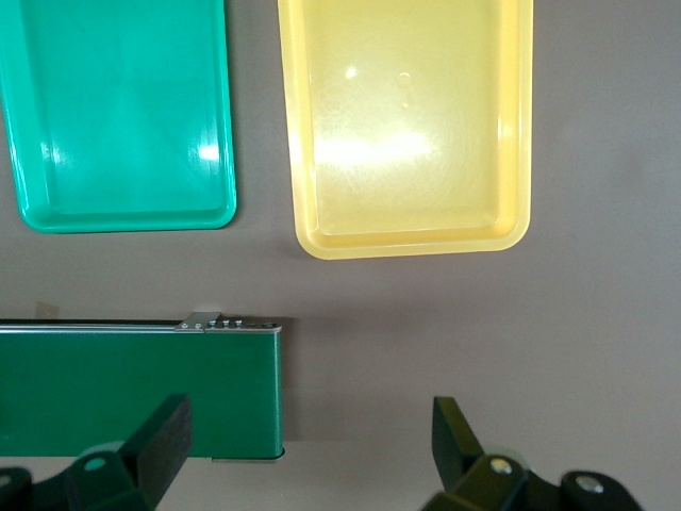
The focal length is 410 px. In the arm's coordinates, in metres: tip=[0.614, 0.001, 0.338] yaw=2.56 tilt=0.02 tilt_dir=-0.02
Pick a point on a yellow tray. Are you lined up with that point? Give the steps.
Yellow tray: at (410, 91)
Where the gripper would land: (336, 270)
Gap right in the image ≈ 0.086 m
Gap up in the image ≈ 0.206 m
Image right, in the arm's axes = (cos(yaw), sin(yaw)) = (cos(2.56), sin(2.56)) = (-0.836, 0.549)
Image up, in the arm's axes = (-sin(yaw), cos(yaw)) = (-0.549, -0.836)
Move = gap right · image right + gap up · image up = 0.086 · (-0.836, 0.549) + 0.206 · (-0.549, -0.836) = (-0.185, -0.125) m
Goal = tip + move = (0.614, 0.001) + (-0.185, -0.125) = (0.429, -0.124) m
Length of the move = √((-0.185)² + (-0.125)²) = 0.223 m
Lined up (within 0.02 m)? 0.223 ≥ 0.02, so no
